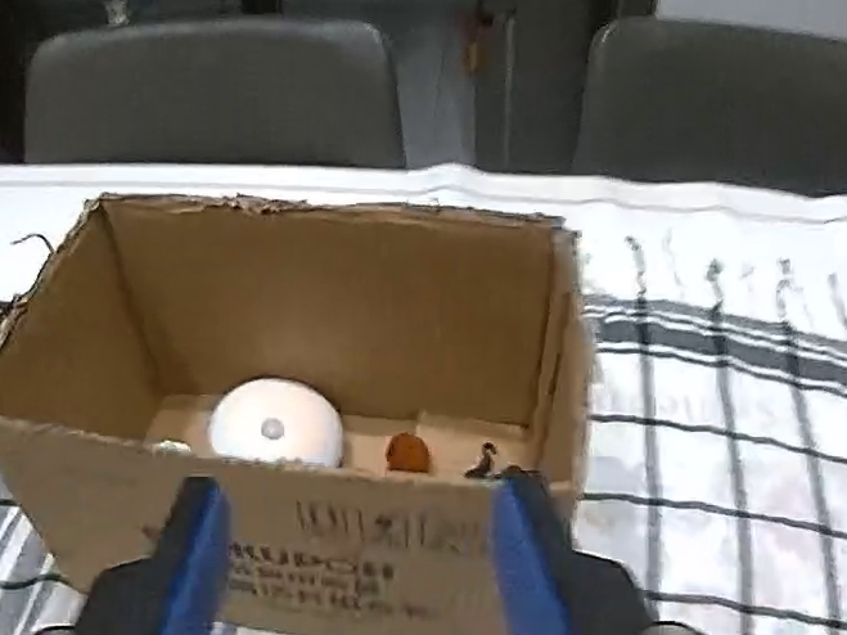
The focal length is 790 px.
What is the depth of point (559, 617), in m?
0.092
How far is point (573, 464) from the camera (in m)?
0.245
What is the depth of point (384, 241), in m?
0.364
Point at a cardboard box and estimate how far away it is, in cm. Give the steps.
Location: (435, 320)
Endpoints: (260, 626), (295, 204)
Apparent size = √((295 − 260)² + (626 − 204)²) = 423 px
Physical size ≈ 19.5 cm
Distance = focal length × physical size / apparent size = 790 × 19.5 / 423 = 36.4 cm
